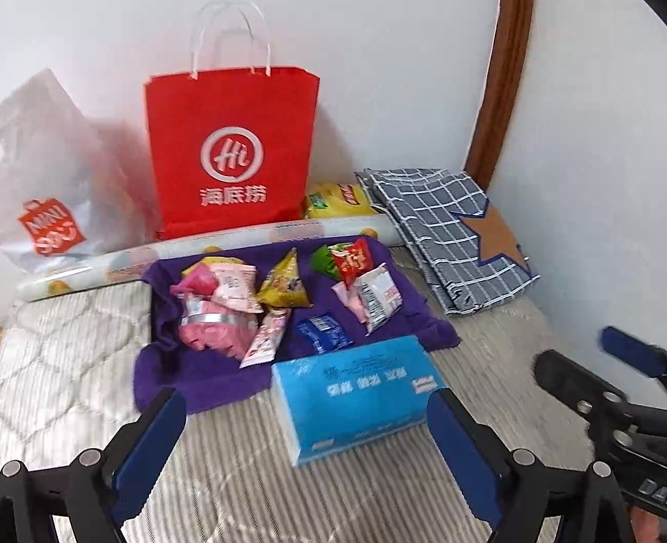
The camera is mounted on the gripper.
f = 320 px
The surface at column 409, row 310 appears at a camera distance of 40.0 centimetres.
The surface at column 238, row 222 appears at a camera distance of 47.7 centimetres.
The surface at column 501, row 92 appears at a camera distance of 56.8 centimetres.
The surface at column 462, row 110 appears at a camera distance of 62.1 centimetres.
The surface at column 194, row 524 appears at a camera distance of 18.4 centimetres.
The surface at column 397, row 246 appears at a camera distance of 55.8 centimetres.
